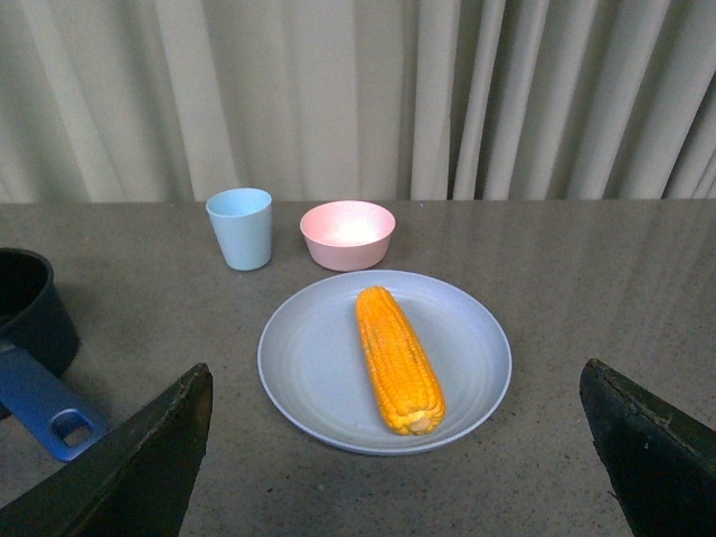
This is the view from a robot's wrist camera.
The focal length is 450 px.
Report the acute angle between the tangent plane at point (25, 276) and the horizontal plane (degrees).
77°
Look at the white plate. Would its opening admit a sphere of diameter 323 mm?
no
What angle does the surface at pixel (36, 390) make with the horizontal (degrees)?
4°
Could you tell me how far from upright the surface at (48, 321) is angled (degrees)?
5°
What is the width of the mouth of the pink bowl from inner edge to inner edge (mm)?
106 mm
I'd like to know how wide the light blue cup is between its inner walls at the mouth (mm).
67 mm
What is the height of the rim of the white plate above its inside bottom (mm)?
24 mm
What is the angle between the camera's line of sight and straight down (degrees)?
57°
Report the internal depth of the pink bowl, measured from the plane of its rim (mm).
42 mm
